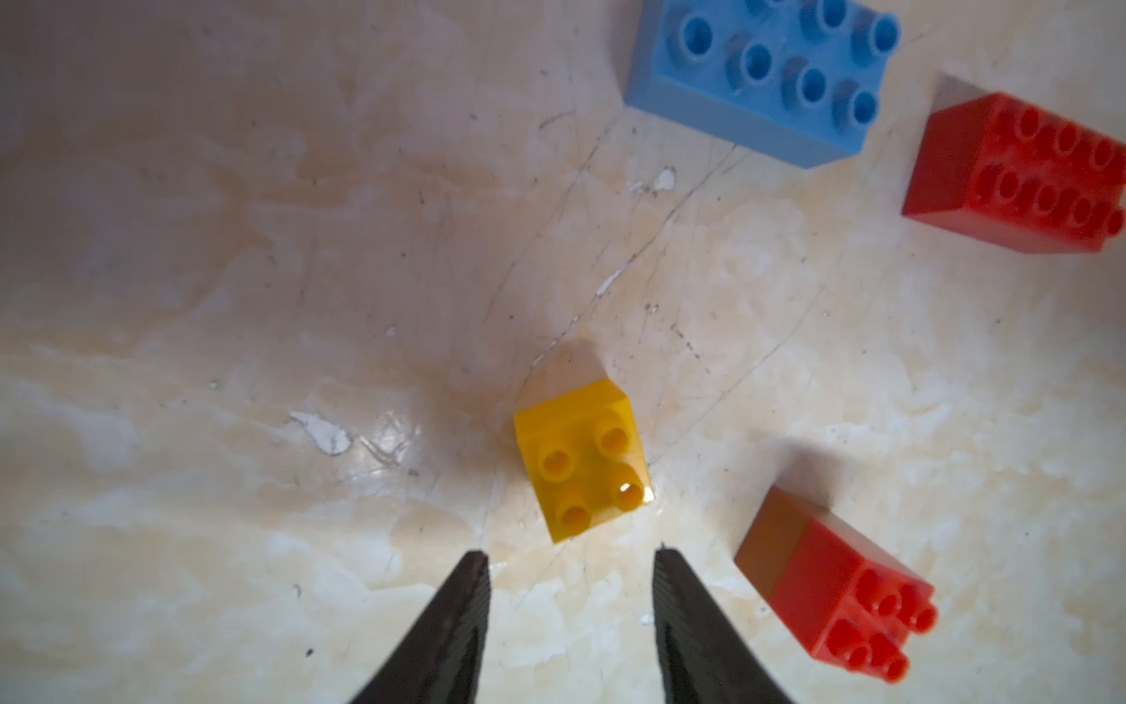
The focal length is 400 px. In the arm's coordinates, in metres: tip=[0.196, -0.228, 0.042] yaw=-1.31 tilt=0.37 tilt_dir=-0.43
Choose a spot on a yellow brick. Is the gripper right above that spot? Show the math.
Yellow brick: pixel (576, 436)
Where the gripper would land: (559, 542)
Gap right in the picture ≈ 0.005 m
Gap up in the picture ≈ 0.027 m
Picture right, in the arm's axes = (cos(yaw), sin(yaw)) = (cos(-1.31), sin(-1.31)) = (0.258, -0.966)
Picture up, in the arm's axes = (-sin(yaw), cos(yaw)) = (0.966, 0.258)
Move = gap right · picture right + gap up · picture up = 0.005 · (0.258, -0.966) + 0.027 · (0.966, 0.258) = (0.027, 0.002) m
Target = tip + move = (0.196, -0.228) + (0.027, 0.002) = (0.223, -0.226) m
Length of the move = √(0.027² + 0.002²) = 0.027 m
Lined up (within 0.02 m)? 0.027 ≥ 0.02, so no
